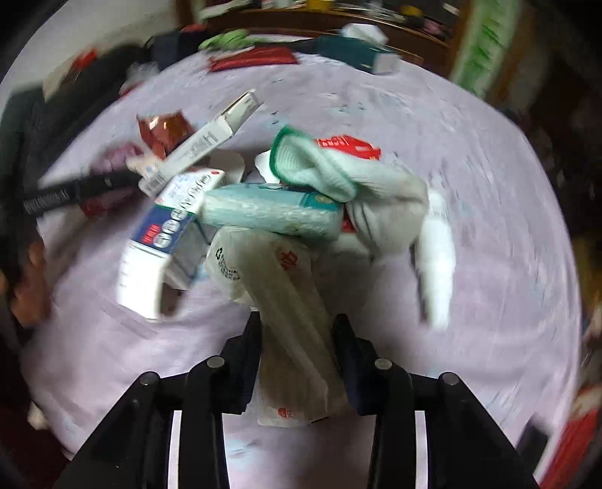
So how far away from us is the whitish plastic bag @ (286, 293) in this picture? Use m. Around 0.102 meters.
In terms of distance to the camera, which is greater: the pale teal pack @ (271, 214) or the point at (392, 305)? The point at (392, 305).
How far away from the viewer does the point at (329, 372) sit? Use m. Around 0.097 meters.
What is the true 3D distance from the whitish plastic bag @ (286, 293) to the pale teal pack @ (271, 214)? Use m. Around 0.040 meters.
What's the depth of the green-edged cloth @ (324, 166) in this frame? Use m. Around 0.103 meters.
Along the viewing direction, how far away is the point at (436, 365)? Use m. Around 0.116 meters.
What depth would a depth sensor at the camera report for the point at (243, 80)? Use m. Around 0.270 meters.
